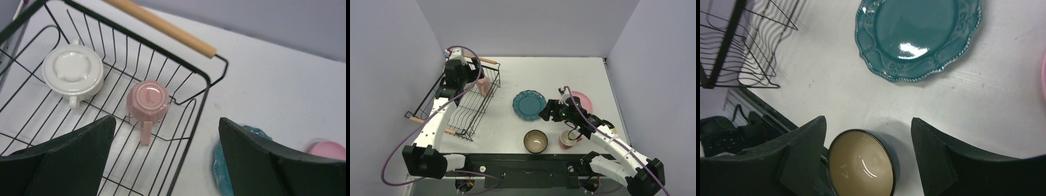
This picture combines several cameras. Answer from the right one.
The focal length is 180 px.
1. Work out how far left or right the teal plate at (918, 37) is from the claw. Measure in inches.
Right: 3.0 in.
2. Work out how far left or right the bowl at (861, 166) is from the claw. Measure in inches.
Left: 0.6 in.
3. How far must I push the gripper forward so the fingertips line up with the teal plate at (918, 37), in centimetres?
17.1 cm.
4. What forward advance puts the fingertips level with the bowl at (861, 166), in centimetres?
2.9 cm.
